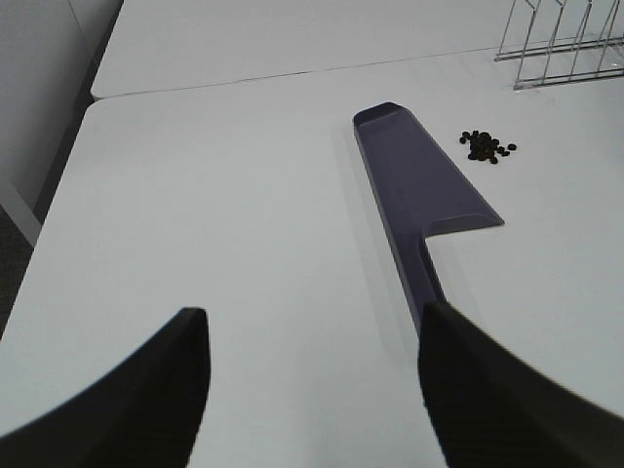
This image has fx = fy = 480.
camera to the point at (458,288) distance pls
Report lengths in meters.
It's 0.430 m away.

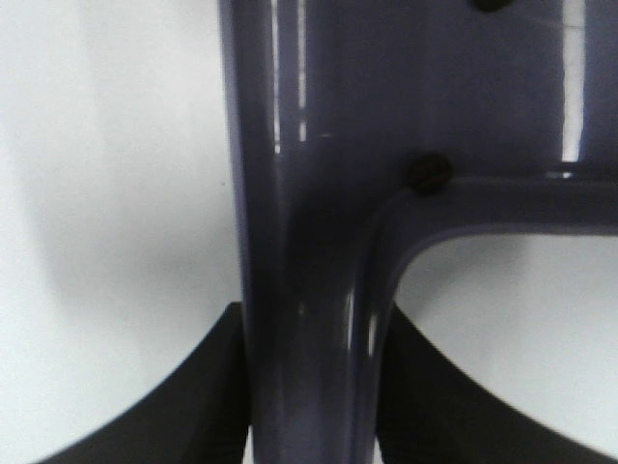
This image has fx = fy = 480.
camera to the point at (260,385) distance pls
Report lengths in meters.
It's 0.122 m away.

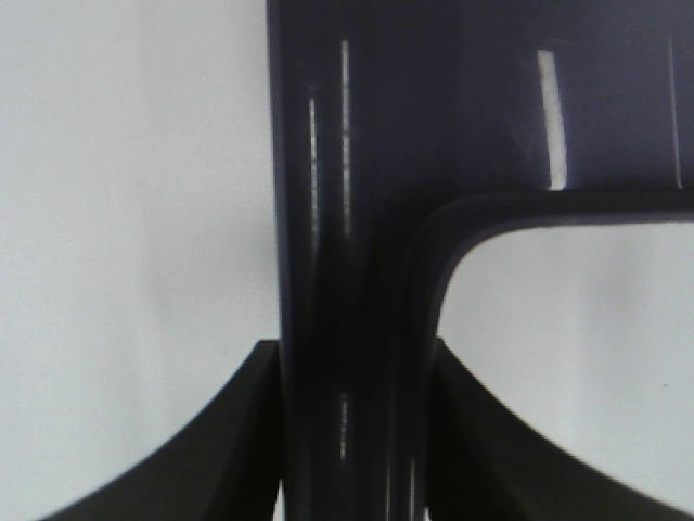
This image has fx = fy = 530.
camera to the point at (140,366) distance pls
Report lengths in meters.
It's 0.201 m away.

